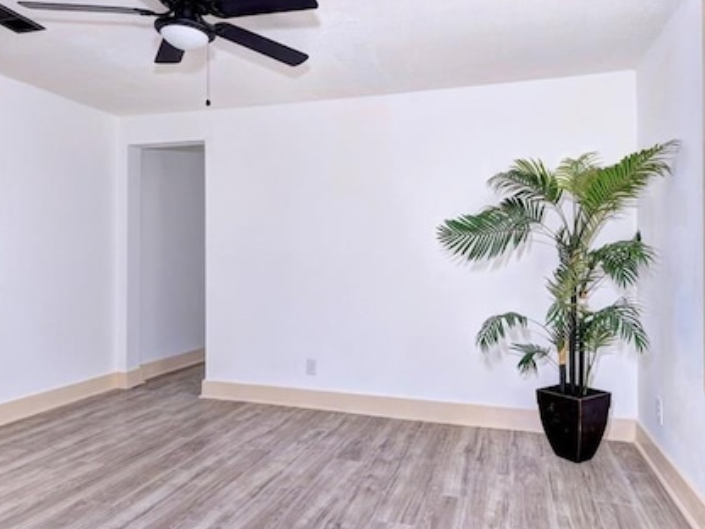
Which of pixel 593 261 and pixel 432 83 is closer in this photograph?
pixel 593 261

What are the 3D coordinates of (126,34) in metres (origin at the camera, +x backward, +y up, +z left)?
(-2.96, 1.31, 1.29)

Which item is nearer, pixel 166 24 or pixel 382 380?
pixel 166 24

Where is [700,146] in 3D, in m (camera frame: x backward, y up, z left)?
(-2.24, 0.52, -1.53)

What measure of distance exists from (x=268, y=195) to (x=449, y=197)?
1.52 meters

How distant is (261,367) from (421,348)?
138 centimetres

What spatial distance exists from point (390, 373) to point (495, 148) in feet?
6.07

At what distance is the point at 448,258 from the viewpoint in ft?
12.4

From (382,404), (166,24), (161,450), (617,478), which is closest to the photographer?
(166,24)

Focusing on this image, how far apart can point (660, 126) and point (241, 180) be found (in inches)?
122

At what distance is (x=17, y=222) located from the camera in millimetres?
3871

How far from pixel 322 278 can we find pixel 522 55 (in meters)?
2.14

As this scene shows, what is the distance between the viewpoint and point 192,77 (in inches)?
144

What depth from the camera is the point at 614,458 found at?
3.02 m

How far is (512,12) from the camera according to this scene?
8.68 ft

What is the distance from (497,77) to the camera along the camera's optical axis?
3568 millimetres

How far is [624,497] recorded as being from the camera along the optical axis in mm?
2517

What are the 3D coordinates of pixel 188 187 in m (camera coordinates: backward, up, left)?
(-5.82, 0.86, 1.84)

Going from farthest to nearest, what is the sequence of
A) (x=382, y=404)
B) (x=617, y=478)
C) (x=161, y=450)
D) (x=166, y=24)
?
(x=382, y=404) > (x=161, y=450) > (x=617, y=478) > (x=166, y=24)

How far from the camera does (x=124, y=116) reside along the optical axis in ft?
15.6

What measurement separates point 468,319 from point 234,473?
6.27 feet

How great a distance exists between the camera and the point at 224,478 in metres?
2.79

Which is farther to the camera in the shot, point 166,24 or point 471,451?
point 471,451
